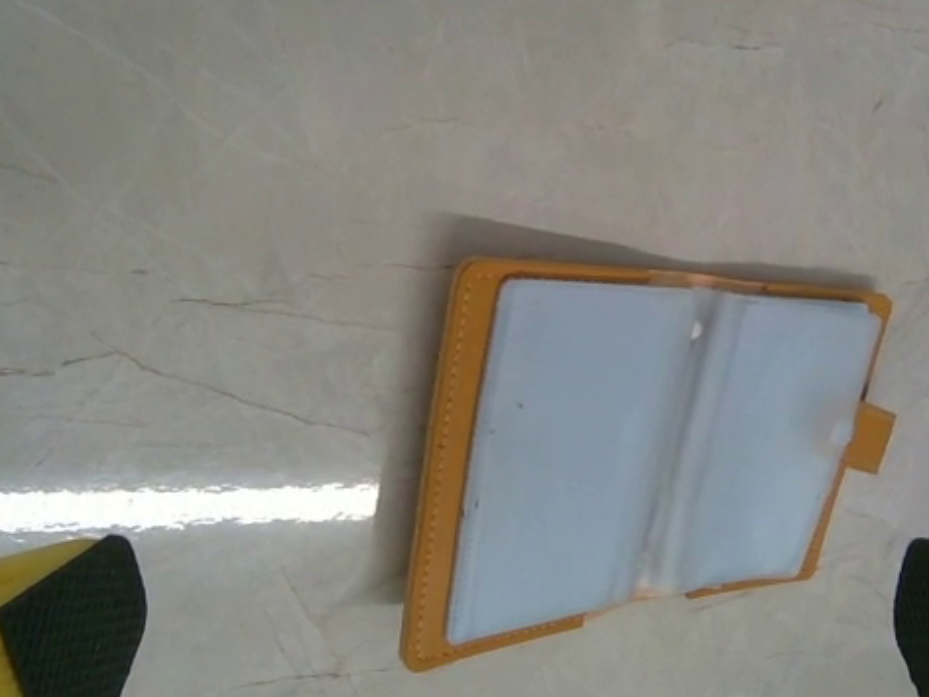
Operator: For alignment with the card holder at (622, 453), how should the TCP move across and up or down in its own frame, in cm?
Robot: Right 3.0 cm, then down 6.0 cm.
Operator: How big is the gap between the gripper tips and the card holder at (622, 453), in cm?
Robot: About 12.2 cm.
